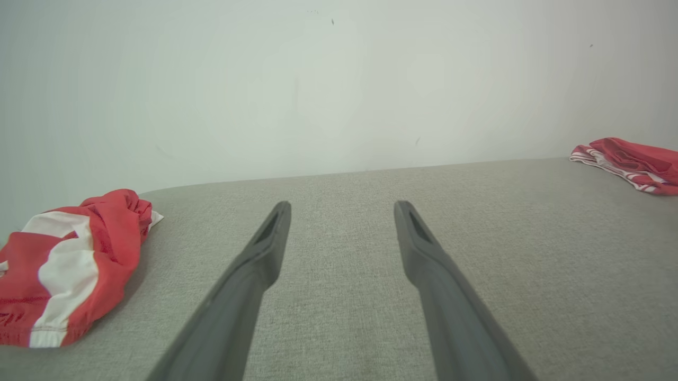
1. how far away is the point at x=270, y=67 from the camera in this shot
The point at x=270, y=67 sits about 50.7 cm away.
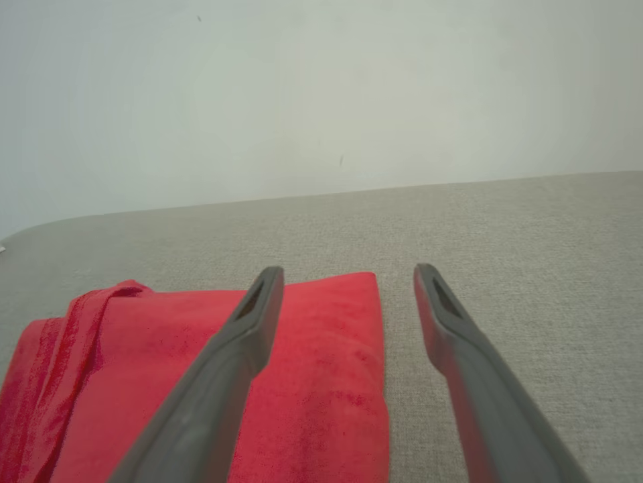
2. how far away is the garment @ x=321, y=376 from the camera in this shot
The garment @ x=321, y=376 sits about 15.8 cm away.
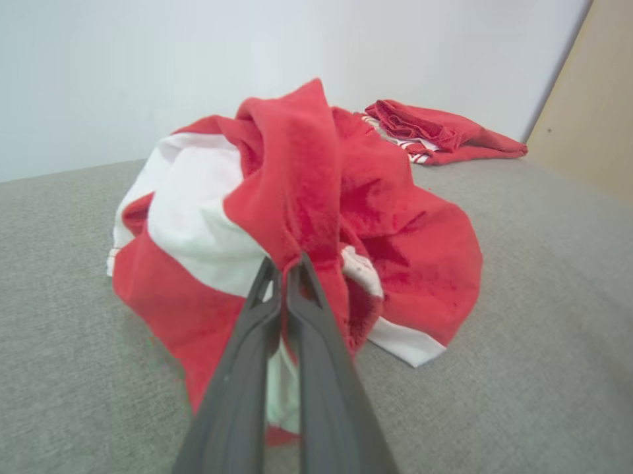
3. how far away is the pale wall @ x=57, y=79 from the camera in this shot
The pale wall @ x=57, y=79 sits about 37.3 cm away.
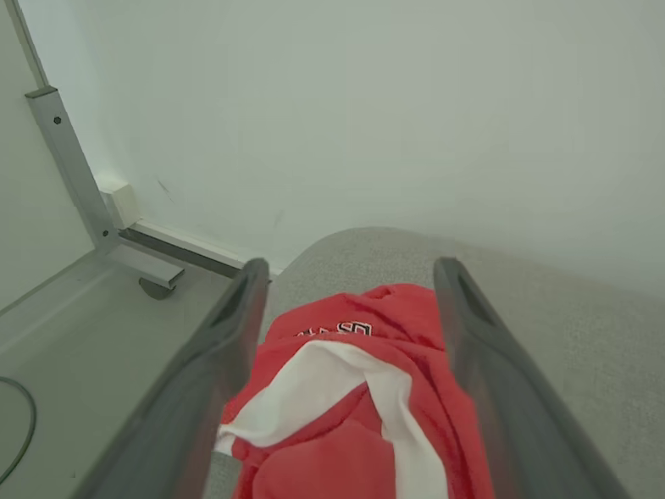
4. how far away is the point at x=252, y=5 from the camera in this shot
The point at x=252, y=5 sits about 51.6 cm away.
